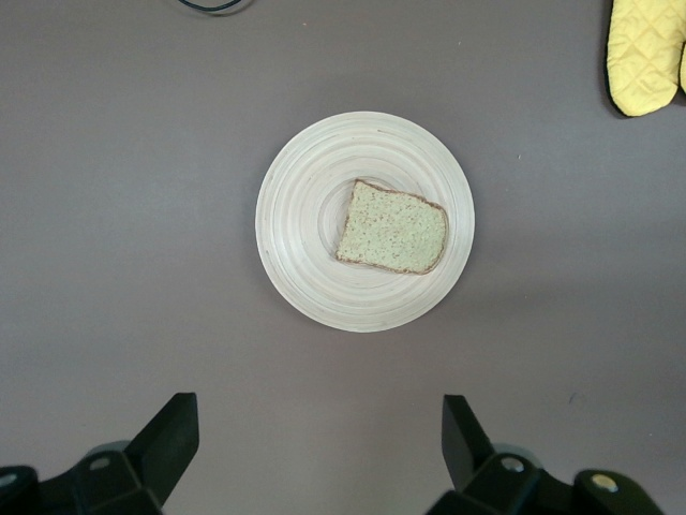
In this wrist-cam shot, is the bread located at (391, 227) on the left or the right side of the fingers? -> right
Along the gripper's pointing direction, how far is the fingertip plane from the bread located at (391, 227)? -> 426 millimeters
